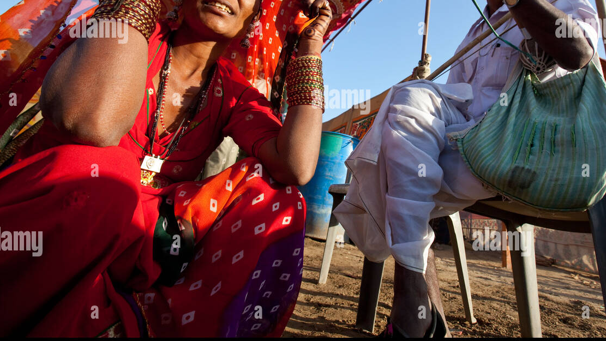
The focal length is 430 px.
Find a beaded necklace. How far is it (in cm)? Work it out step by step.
Position in the image: (192, 110)
Edge pixels: (147, 184), (171, 45)
Size in pixels = sqrt((171 - 147)^2 + (184 - 45)^2) = 141 px
Actual size ≈ 37.3 cm
Depth = focal length * actual size / size in pixels = 430 * 37.3 / 141 = 113.8 cm
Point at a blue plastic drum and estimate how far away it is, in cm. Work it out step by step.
Position in the image: (324, 180)
Edge pixels: (310, 235), (340, 133)
Size in pixels = sqrt((340 - 310)^2 + (235 - 133)^2) = 106 px
Actual size ≈ 84.6 cm
Depth = focal length * actual size / size in pixels = 430 * 84.6 / 106 = 343.2 cm
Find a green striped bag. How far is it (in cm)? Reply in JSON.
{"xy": [549, 141], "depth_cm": 97.2}
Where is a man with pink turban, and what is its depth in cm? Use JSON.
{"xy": [436, 110], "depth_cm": 114.9}
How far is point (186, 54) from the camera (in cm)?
122.8
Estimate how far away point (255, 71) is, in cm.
144.8
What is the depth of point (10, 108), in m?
0.982
